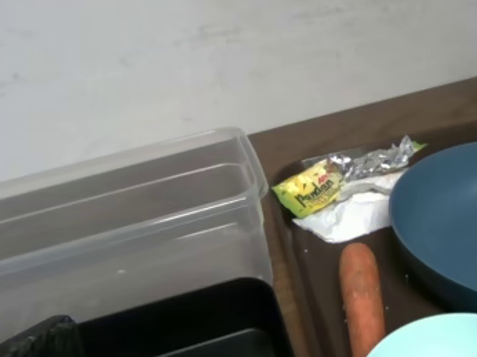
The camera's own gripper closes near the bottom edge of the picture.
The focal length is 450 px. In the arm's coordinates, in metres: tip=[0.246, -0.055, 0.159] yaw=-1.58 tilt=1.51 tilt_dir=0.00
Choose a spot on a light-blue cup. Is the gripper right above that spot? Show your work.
Light-blue cup: pixel (444, 349)
Where the gripper would land: below the image
Offset right in the image ≈ 0.063 m
Offset up in the image ≈ 0.103 m
Image right, in the arm's axes = (cos(yaw), sin(yaw)) = (cos(-1.58), sin(-1.58)) = (-0.009, -1.000)
Image up, in the arm's axes = (-sin(yaw), cos(yaw)) = (1.000, -0.009)
Move = offset right × image right + offset up × image up = 0.063 × (-0.009, -1.000) + 0.103 × (1.000, -0.009) = (0.102, -0.064) m
Goal = tip + move = (0.246, -0.055) + (0.102, -0.064) = (0.348, -0.119) m
Distance to move = √(0.102² + (-0.064)²) = 0.120 m
Lined up (within 0.02 m)? 0.120 ≥ 0.02, so no
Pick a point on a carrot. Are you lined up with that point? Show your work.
Carrot: pixel (357, 270)
Where the gripper would land: below the image
Offset right in the image ≈ 0.023 m
Offset up in the image ≈ 0.177 m
Image right, in the arm's axes = (cos(yaw), sin(yaw)) = (cos(-1.58), sin(-1.58)) = (-0.009, -1.000)
Image up, in the arm's axes = (-sin(yaw), cos(yaw)) = (1.000, -0.009)
Move = offset right × image right + offset up × image up = 0.023 × (-0.009, -1.000) + 0.177 × (1.000, -0.009) = (0.177, -0.025) m
Goal = tip + move = (0.246, -0.055) + (0.177, -0.025) = (0.423, -0.080) m
Distance to move = √(0.177² + (-0.025)²) = 0.179 m
Lined up (within 0.02 m)? 0.179 ≥ 0.02, so no
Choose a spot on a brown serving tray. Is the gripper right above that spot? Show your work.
Brown serving tray: pixel (312, 254)
Where the gripper would land: below the image
Offset right in the image ≈ -0.010 m
Offset up in the image ≈ 0.232 m
Image right, in the arm's axes = (cos(yaw), sin(yaw)) = (cos(-1.58), sin(-1.58)) = (-0.009, -1.000)
Image up, in the arm's axes = (-sin(yaw), cos(yaw)) = (1.000, -0.009)
Move = offset right × image right + offset up × image up = -0.010 × (-0.009, -1.000) + 0.232 × (1.000, -0.009) = (0.232, 0.008) m
Goal = tip + move = (0.246, -0.055) + (0.232, 0.008) = (0.478, -0.047) m
Distance to move = √(0.232² + 0.008²) = 0.232 m
Lined up (within 0.02 m)? 0.232 ≥ 0.02, so no
